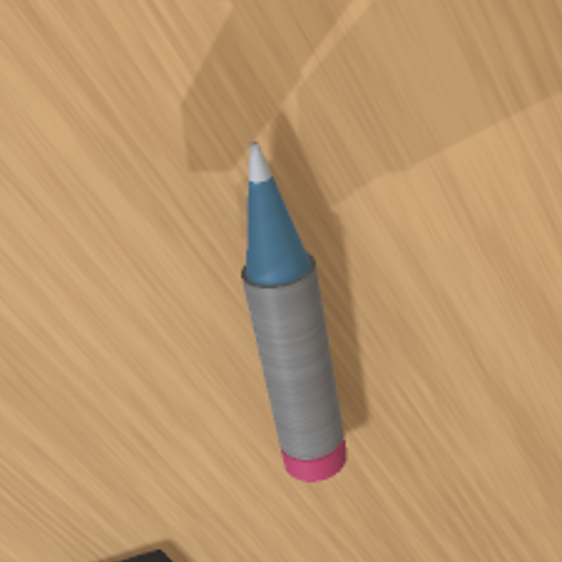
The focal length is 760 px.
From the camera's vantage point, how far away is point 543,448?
0.678 feet

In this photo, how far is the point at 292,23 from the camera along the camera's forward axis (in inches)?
6.00

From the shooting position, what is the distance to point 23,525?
24.1 centimetres

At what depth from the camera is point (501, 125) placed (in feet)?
0.523

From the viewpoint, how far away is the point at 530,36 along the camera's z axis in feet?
0.489

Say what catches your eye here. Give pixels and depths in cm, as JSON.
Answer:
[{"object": "marker", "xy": [289, 331], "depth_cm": 17.2}]

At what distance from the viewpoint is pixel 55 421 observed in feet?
0.710
